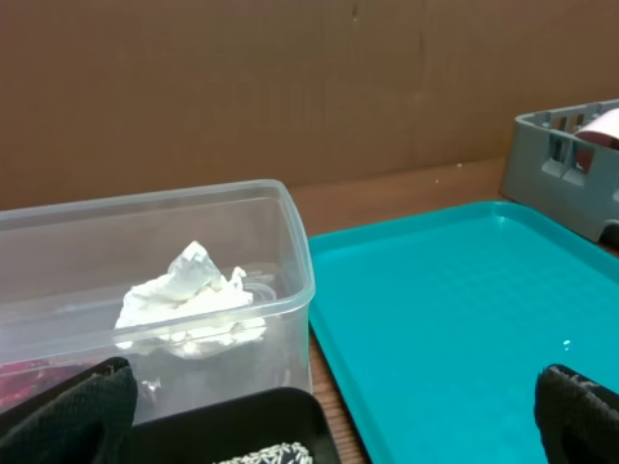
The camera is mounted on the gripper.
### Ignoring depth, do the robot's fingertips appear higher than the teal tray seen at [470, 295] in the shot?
No.

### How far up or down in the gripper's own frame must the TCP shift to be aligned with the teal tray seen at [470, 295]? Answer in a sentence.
It's 0.147 meters down in the gripper's frame.

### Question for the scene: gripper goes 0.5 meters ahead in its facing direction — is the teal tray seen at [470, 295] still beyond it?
No

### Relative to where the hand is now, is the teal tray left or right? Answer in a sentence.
Pretty sure it's right.

